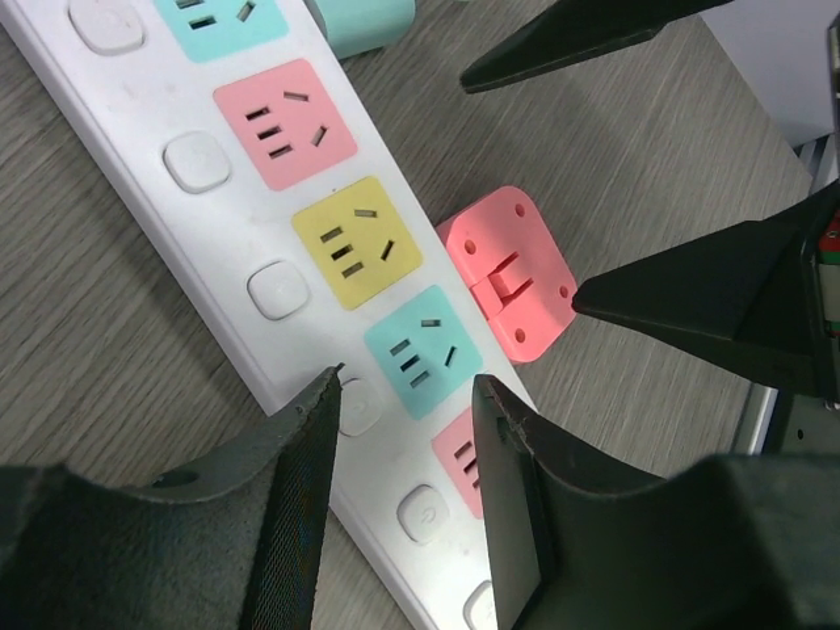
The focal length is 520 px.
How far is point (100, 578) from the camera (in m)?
0.04
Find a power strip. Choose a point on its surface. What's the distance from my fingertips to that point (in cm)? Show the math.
Where the fingertips would meet: at (409, 381), depth ≈ 14.9 cm
Power strip: at (217, 110), depth ≈ 14.7 cm
Forward = object depth − fingertip depth = 14.7 − 14.9 = -0.2 cm
Right of the fingertips ≈ -5.5 cm
Down from the fingertips ≈ -7.8 cm
Distance = √(forward² + right² + down²) = √((-0.2)² + (-5.5)² + (-7.8)²) = 9.5 cm
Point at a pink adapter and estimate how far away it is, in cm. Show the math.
Pixel: (500, 243)
Edge pixels: (476, 202), (555, 339)
Size in the image = √((555 − 476)² + (339 − 202)²) = 158 px
Real size ≈ 6.5 cm
Distance = focal length × real size / size in the image = 520 × 6.5 / 158 = 21.4 cm
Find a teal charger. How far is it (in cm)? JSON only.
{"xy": [357, 26], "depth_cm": 17.8}
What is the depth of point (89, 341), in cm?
15.2
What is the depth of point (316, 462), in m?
0.10
